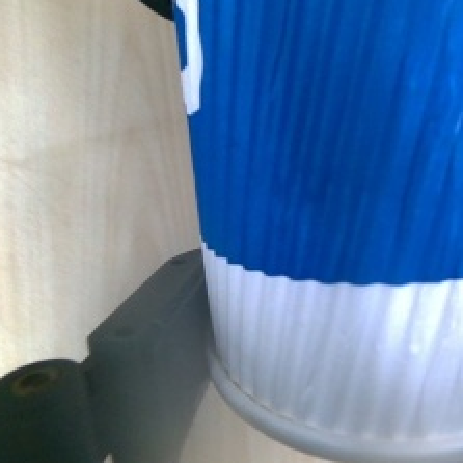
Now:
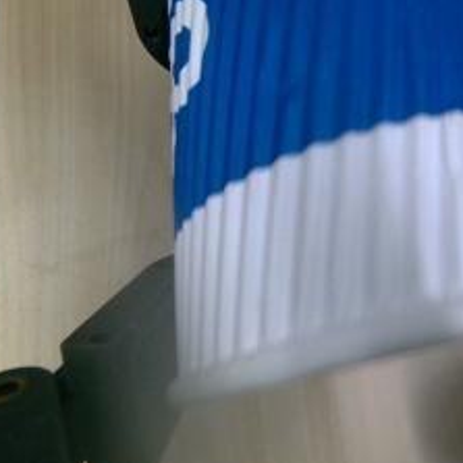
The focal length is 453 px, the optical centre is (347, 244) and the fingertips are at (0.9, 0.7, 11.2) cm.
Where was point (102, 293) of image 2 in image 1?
[77, 193]
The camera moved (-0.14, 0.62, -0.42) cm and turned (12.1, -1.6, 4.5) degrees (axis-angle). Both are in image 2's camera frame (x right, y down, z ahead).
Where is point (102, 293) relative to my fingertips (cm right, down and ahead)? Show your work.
Match in image 1: (77, 193)
Lens distortion: small, but the point shifts too little to triangulate reliably
Estimated depth ≈ 19.3 cm
Right of the camera = (x - centre x) * depth / focal length = (102 - 347) * 19.3 / 453 = -10.4 cm
Down from the camera = (y - centre y) * depth / focal length = (293 - 244) * 19.3 / 453 = 2.1 cm
From the fingertips = (right, down, depth) - fingertips = (-10.4, 2.1, 19.3) - (0.9, 0.7, 11.2) = (-11.3, 1.4, 8.1) cm
Between the fingers? no
